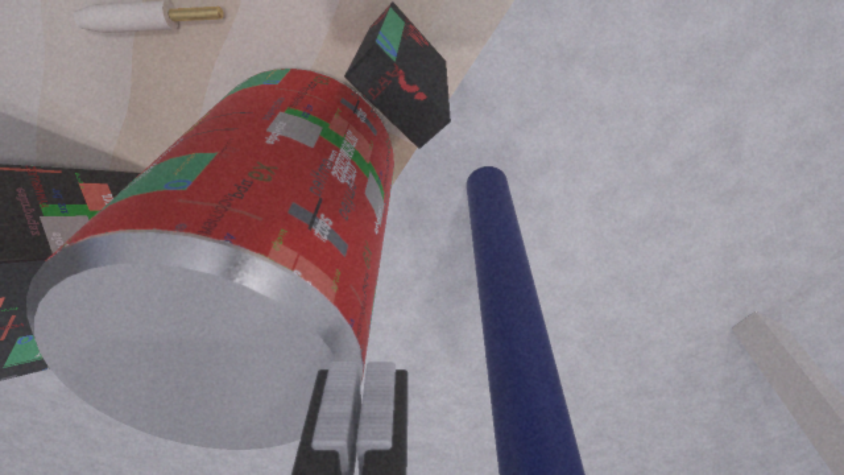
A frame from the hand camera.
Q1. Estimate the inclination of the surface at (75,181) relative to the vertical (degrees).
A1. 0°

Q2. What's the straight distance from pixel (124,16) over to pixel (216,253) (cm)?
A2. 12.0 centimetres

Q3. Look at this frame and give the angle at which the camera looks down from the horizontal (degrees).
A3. 53°

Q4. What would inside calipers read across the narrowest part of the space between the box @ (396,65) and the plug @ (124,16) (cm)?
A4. 5.0 centimetres

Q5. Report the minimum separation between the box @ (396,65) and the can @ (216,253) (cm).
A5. 2.0 centimetres

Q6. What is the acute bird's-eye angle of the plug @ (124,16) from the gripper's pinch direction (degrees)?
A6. 4°

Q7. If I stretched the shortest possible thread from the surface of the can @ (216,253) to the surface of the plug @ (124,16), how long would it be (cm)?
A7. 2.0 centimetres

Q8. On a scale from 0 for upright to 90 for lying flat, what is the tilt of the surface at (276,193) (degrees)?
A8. 0°

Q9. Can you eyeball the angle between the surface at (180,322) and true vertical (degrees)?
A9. 90°

